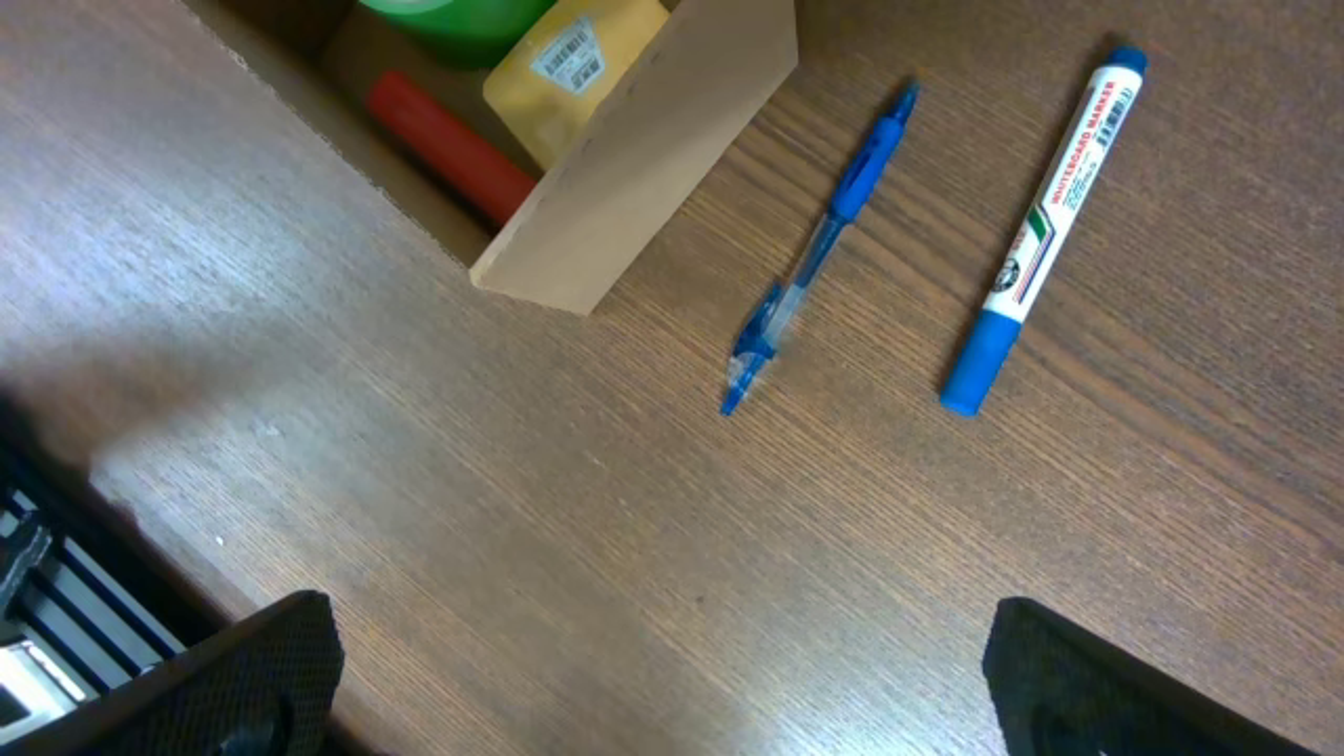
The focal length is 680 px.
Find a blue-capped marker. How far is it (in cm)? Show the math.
Location: (1118, 80)
Edges: (958, 411), (1132, 49)
Apparent size = √((1132 - 958)² + (411 - 49)²) = 402 px
Real size ≈ 13.9 cm
Depth = focal length × real size / apparent size = 680 × 13.9 / 402 = 23.5 cm
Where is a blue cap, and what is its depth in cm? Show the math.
Location: (996, 328)
Edges: (955, 412), (1003, 316)
Apparent size = √((1003 - 955)² + (412 - 316)²) = 107 px
Real size ≈ 3.8 cm
Depth = focal length × real size / apparent size = 680 × 3.8 / 107 = 24.1 cm
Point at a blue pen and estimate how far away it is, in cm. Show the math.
Location: (759, 343)
Edges: (724, 395), (915, 101)
Apparent size = √((915 - 724)² + (395 - 101)²) = 351 px
Real size ≈ 13.5 cm
Depth = focal length × real size / apparent size = 680 × 13.5 / 351 = 26.2 cm
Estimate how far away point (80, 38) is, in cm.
35.6
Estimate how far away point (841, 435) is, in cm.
27.0
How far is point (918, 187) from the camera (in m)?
0.263
